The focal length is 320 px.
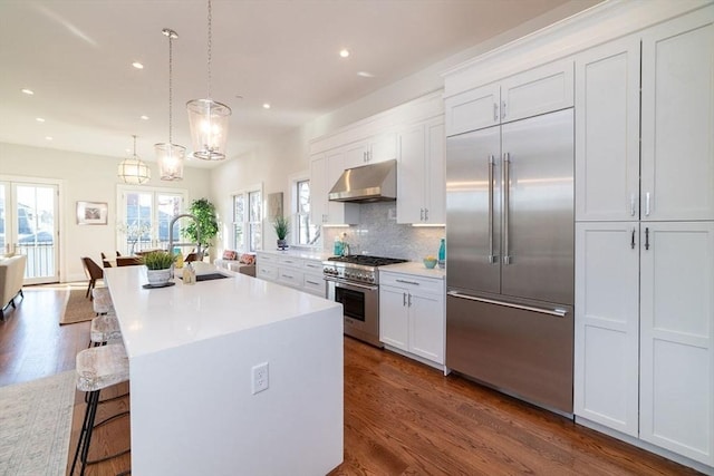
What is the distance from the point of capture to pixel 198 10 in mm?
2670

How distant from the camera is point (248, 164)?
755 centimetres

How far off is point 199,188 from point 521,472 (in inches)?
389

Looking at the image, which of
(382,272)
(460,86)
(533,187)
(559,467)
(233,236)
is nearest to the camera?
(559,467)

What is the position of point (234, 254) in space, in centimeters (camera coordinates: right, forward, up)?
(-299, 785, -41)

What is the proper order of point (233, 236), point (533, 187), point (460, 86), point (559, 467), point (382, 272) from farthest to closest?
point (233, 236) > point (382, 272) > point (460, 86) > point (533, 187) > point (559, 467)

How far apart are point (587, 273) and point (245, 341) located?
2.11 m

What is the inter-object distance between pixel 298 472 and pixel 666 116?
108 inches

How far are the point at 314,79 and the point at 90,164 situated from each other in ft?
23.4

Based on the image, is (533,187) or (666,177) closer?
(666,177)

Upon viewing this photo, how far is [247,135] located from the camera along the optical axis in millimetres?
6312

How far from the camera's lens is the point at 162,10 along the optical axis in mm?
2678

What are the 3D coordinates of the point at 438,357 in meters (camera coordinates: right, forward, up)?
(0.74, 2.92, -1.08)

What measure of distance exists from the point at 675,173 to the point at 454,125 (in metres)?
1.48

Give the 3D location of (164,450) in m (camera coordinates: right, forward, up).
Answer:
(-0.69, 1.15, -0.76)

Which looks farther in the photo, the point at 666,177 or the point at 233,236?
the point at 233,236

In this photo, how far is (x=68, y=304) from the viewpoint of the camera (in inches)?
213

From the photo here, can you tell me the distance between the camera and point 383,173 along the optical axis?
11.8 ft

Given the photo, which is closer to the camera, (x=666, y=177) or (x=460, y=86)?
(x=666, y=177)

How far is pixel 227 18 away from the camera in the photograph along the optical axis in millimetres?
2777

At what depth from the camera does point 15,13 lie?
108 inches

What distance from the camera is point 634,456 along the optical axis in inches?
74.7

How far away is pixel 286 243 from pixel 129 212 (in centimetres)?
524
